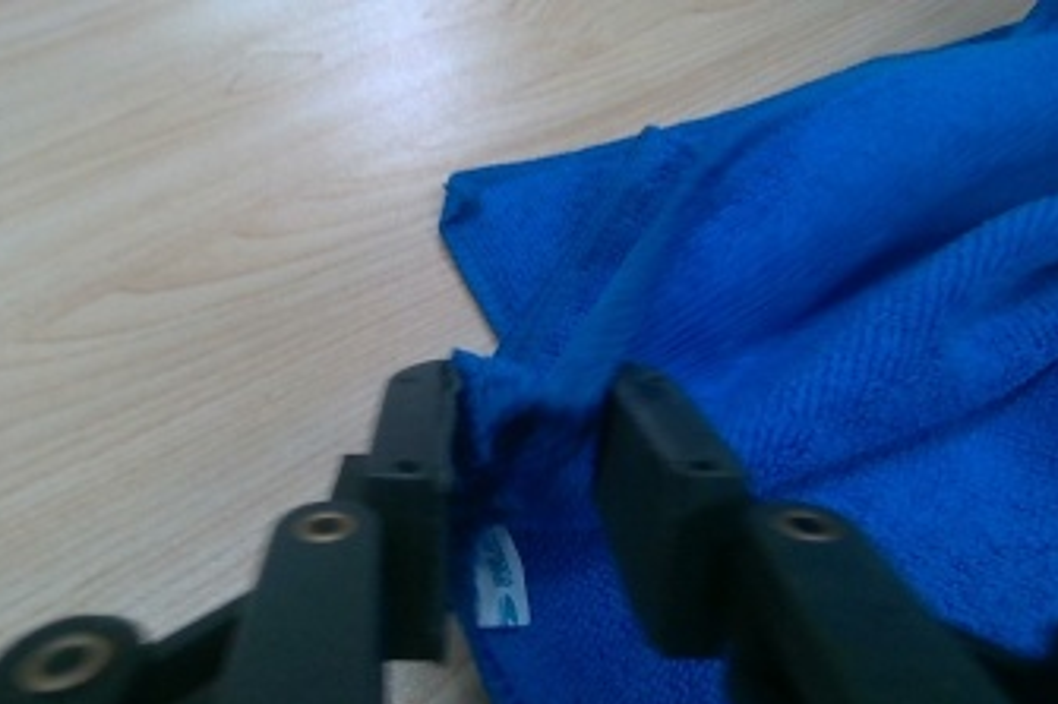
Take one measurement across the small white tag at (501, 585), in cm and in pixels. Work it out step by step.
True size ≈ 1.5 cm
Opposite edges: (497, 528), (504, 625)
Apparent size = √((504 − 497)² + (625 − 528)²) = 97 px
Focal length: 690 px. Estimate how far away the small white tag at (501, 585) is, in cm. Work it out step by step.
Depth = focal length × true size / apparent size = 690 × 1.5 / 97 = 10.7 cm
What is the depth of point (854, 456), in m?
0.123
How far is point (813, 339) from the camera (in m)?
0.129
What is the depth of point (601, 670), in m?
0.097
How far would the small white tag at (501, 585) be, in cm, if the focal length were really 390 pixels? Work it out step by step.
Depth = focal length × true size / apparent size = 390 × 1.5 / 97 = 6.0 cm
